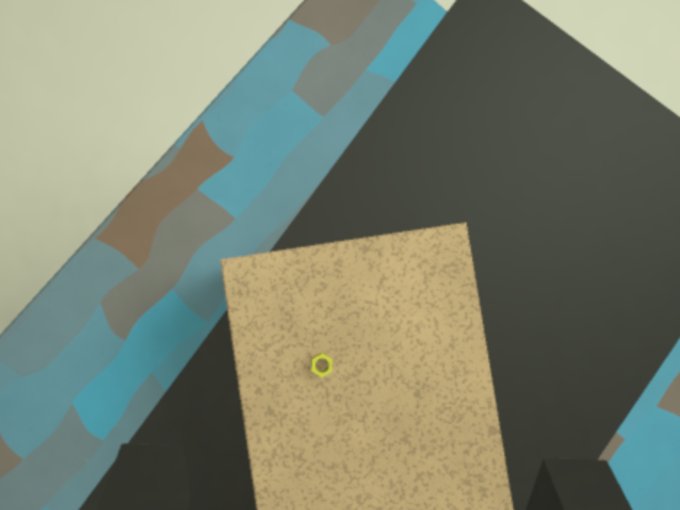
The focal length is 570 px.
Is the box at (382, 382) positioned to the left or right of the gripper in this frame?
Right, as far as I can tell.
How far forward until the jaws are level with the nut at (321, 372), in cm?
13.6 cm more.
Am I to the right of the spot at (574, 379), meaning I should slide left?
no
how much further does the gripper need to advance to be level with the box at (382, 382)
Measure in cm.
About 13.9 cm.
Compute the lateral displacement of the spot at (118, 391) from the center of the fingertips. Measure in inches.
5.0 in left.
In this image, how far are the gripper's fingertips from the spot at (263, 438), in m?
The gap is 0.180 m.
